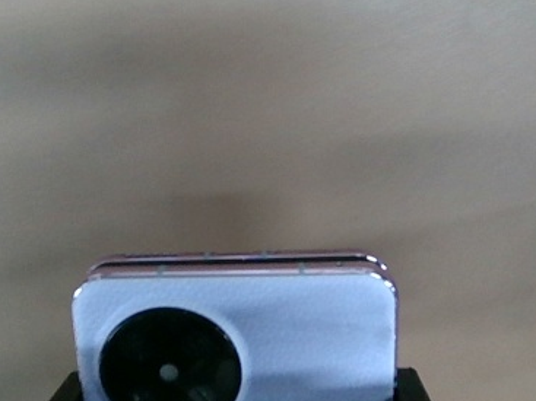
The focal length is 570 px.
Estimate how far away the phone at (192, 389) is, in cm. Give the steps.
Real span ≈ 7.5 cm
Edges: (83, 389), (393, 389)
Apparent span = 393 − 83 = 310 px
Depth = focal length × real span / apparent span = 570 × 7.5 / 310 = 13.8 cm
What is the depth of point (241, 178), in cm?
22.7
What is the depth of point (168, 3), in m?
0.207
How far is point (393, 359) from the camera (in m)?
0.133
